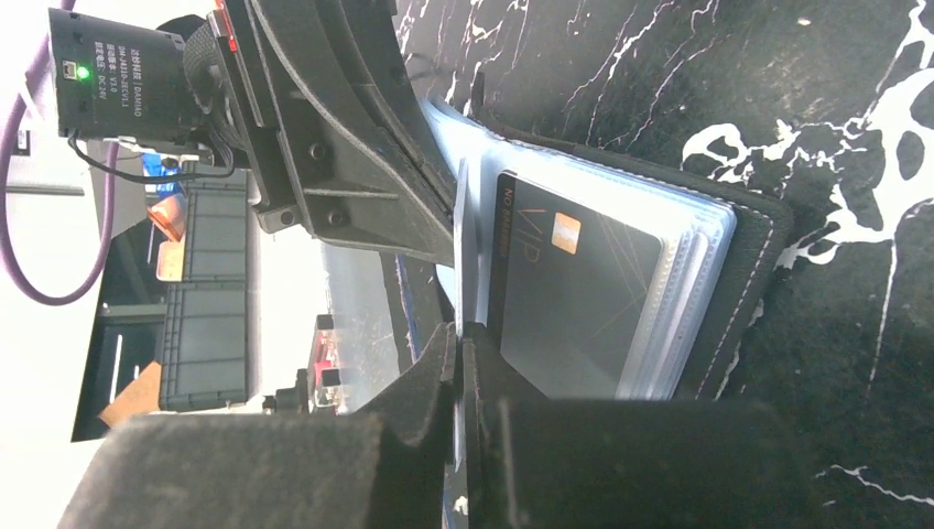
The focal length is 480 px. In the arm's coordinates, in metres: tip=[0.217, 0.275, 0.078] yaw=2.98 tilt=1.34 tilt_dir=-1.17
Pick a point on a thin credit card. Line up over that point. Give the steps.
Thin credit card: pixel (575, 261)
Going straight down, the gripper lands at: (524, 329)
Gap right in the picture ≈ 0.028 m
Gap up in the picture ≈ 0.020 m
Picture right, in the arm's axes = (cos(yaw), sin(yaw)) = (cos(2.98), sin(2.98)) = (-0.987, 0.161)
Picture up, in the arm's axes = (-sin(yaw), cos(yaw)) = (-0.161, -0.987)
Move = gap right · picture right + gap up · picture up = 0.028 · (-0.987, 0.161) + 0.020 · (-0.161, -0.987) = (-0.031, -0.015) m
Target = tip + move = (0.217, 0.275) + (-0.031, -0.015) = (0.186, 0.260) m
Length of the move = √((-0.031)² + (-0.015)²) = 0.034 m
Lined up to begin with (within 0.02 m)? 0.034 ≥ 0.02, so no
